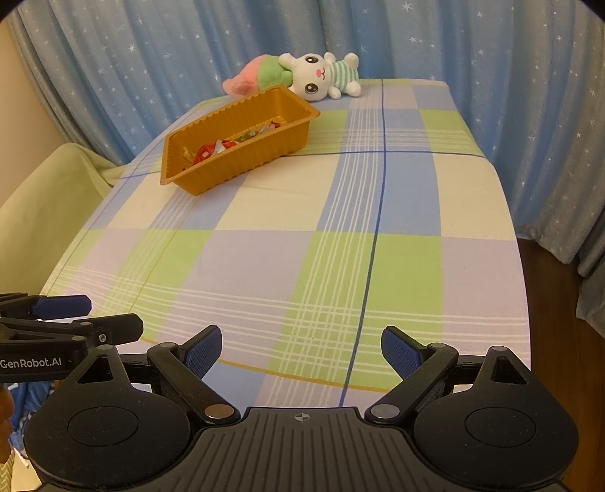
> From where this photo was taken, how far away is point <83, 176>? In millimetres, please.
around 1095 millimetres
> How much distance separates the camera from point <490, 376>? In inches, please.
around 2.5 inches
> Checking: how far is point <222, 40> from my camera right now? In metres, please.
around 0.690 metres
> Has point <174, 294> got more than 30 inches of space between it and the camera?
no
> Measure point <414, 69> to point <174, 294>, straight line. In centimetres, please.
around 80.6 centimetres
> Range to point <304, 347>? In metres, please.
around 0.253 metres
